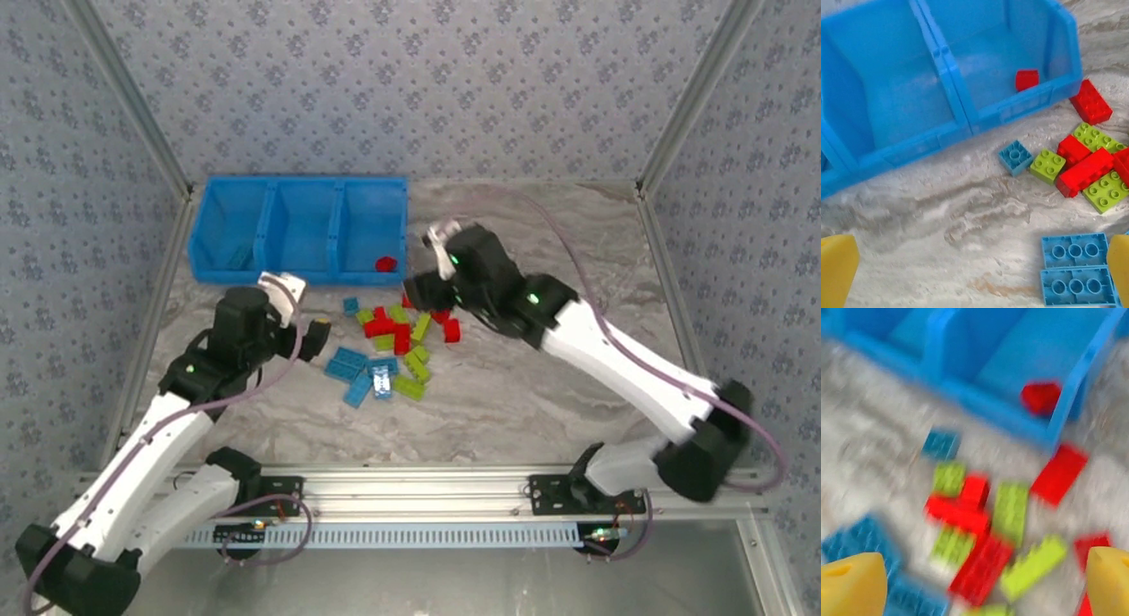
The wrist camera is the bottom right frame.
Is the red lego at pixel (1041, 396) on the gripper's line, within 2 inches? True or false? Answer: False
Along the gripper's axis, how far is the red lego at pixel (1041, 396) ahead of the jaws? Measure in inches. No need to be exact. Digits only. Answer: 12
